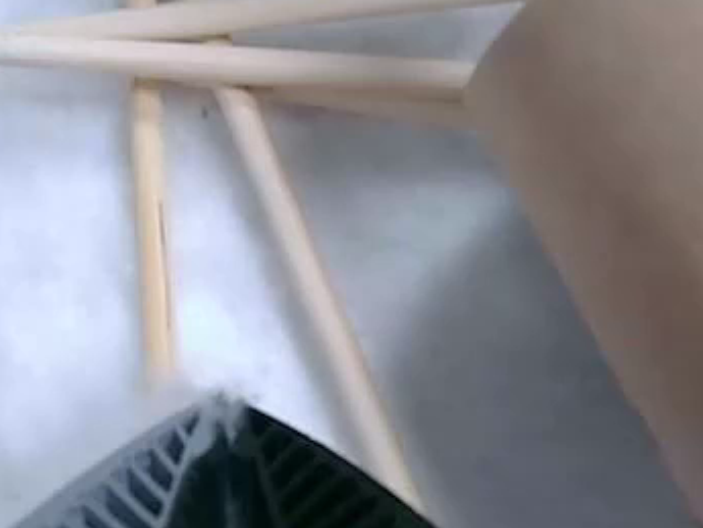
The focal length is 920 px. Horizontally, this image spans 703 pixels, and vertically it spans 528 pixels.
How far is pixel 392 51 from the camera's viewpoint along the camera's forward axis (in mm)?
133

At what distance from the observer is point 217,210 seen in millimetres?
133

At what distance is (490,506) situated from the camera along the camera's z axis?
0.130 meters

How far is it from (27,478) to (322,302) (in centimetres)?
5.0

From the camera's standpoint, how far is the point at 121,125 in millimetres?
134

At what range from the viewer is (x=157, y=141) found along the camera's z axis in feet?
0.436

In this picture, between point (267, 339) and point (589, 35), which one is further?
point (267, 339)

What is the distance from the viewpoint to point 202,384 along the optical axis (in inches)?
5.18

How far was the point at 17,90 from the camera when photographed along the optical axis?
135 millimetres

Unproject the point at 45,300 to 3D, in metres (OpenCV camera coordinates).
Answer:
(-0.045, 0.005, 0.133)

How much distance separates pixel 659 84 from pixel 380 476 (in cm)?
7.0

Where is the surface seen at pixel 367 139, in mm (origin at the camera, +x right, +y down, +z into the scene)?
(2, -18, 133)

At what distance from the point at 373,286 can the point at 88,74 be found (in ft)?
0.173

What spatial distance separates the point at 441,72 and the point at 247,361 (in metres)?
0.049

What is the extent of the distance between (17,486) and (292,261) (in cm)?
5.2

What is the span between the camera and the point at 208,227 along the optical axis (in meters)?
0.133

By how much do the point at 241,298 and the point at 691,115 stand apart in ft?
0.235

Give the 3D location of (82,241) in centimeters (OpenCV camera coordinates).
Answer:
(-4.0, -0.3, 13.3)

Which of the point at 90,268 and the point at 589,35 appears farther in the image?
the point at 90,268

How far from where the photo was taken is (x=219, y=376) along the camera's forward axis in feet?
0.431

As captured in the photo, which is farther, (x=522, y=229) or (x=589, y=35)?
(x=522, y=229)
